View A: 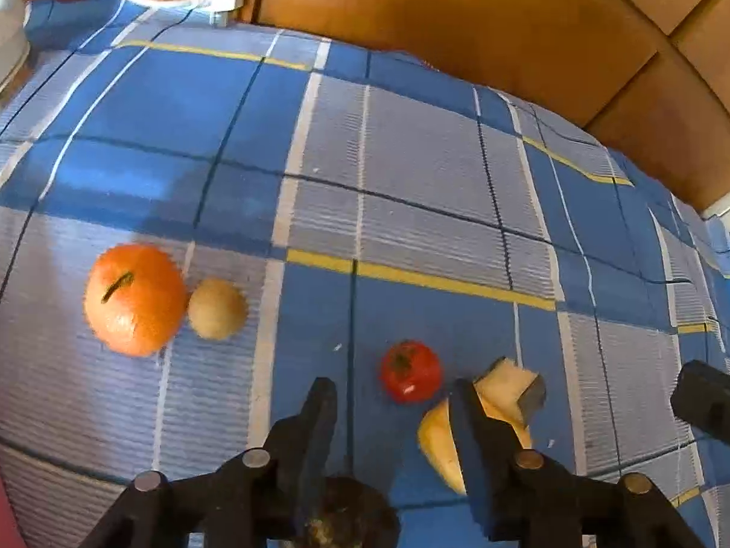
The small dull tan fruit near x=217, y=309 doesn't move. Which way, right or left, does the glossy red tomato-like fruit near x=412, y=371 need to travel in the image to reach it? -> left
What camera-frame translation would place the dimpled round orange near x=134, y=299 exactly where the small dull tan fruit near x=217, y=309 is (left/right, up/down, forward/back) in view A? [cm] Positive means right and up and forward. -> 2.2, -0.4, 2.3
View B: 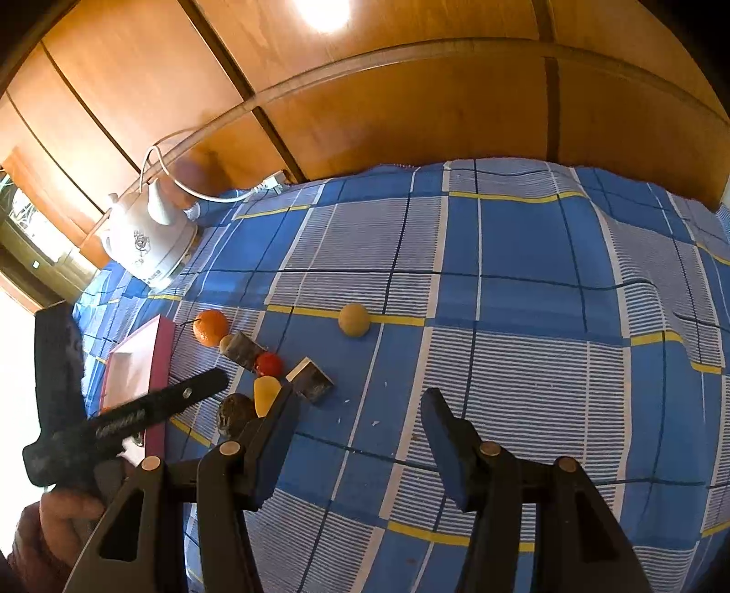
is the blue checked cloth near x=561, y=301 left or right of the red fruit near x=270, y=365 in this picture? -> right
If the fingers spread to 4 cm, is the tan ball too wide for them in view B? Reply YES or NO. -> NO.
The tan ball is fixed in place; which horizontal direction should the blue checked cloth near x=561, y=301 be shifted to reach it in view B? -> left
